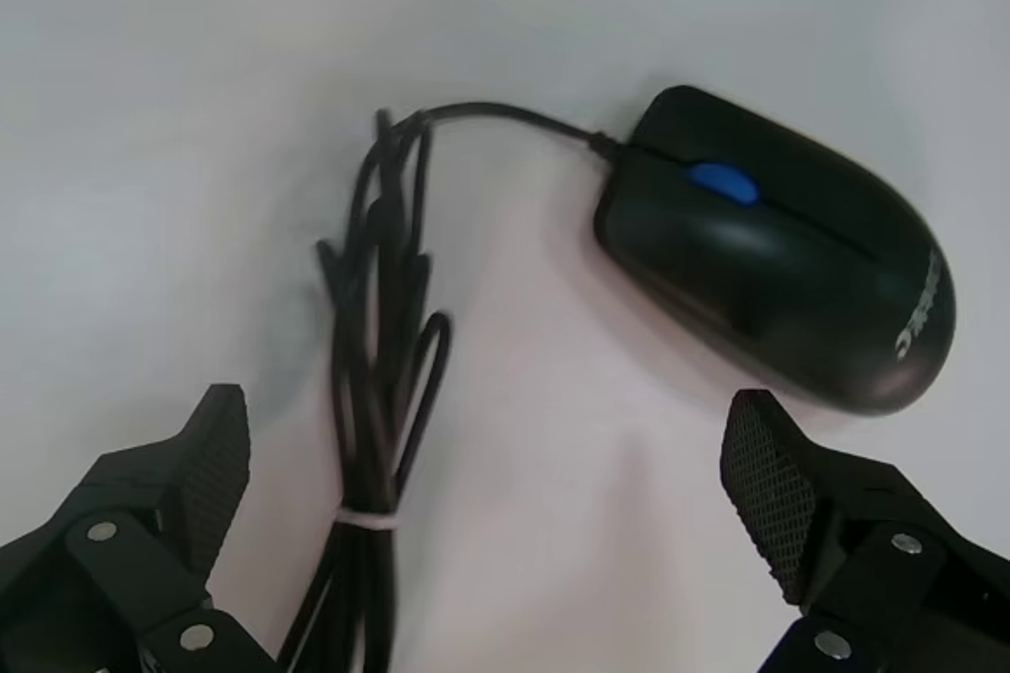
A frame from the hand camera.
gripper aperture needed for the black mouse at (764,235) (centimeters)? Roughly is fine. Around 6 cm.
What would a ruler say the black mouse at (764,235) is, lengthwise (centimeters)? Roughly is fine. Around 10 cm.
Could you estimate how far the black mouse at (764,235) is from the camera (centimeters)? Roughly is fine. Around 19 cm.
